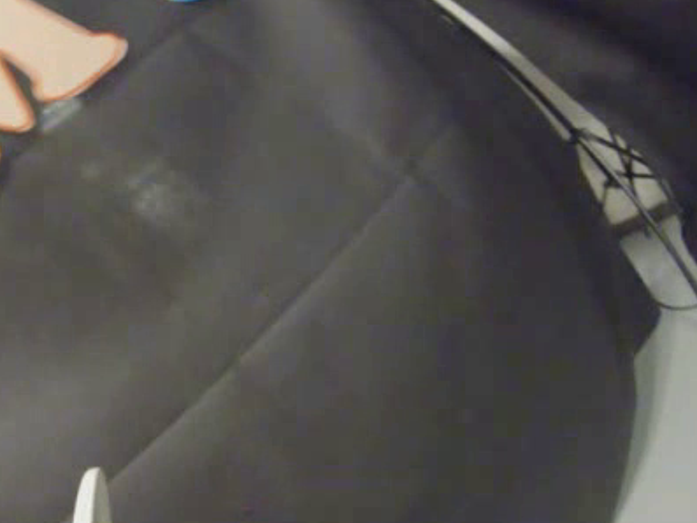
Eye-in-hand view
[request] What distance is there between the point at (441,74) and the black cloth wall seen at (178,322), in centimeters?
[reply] Around 50.6 cm.
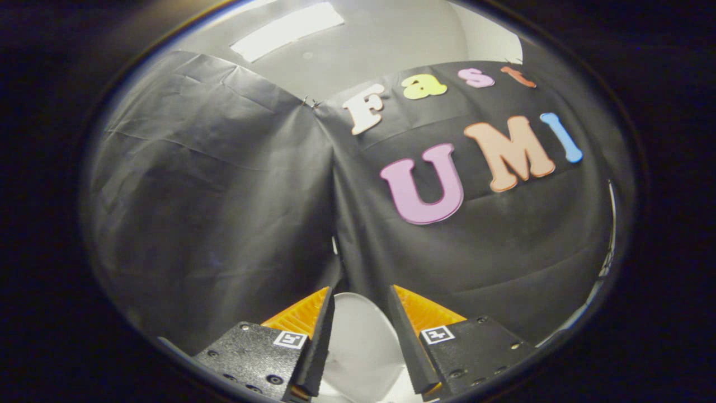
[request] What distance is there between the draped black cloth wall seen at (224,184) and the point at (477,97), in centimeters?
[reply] Around 108.9 cm.
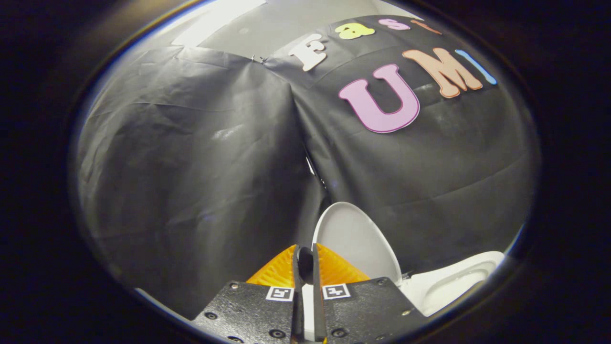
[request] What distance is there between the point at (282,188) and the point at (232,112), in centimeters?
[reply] Around 35.9 cm.
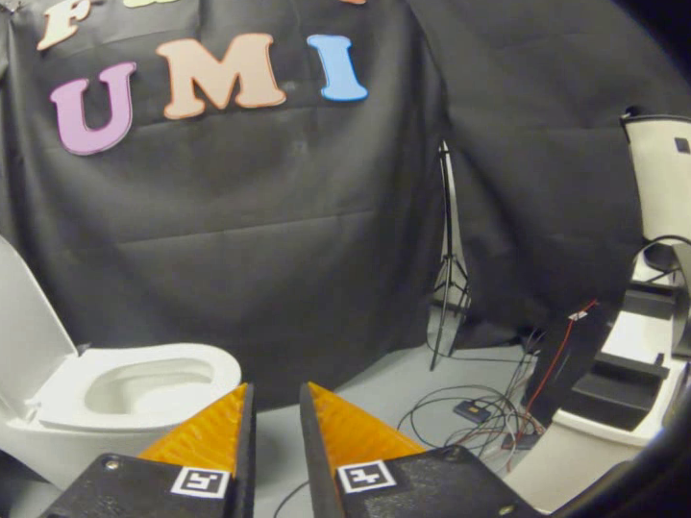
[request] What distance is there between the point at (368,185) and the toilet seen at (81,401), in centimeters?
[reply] Around 86.4 cm.
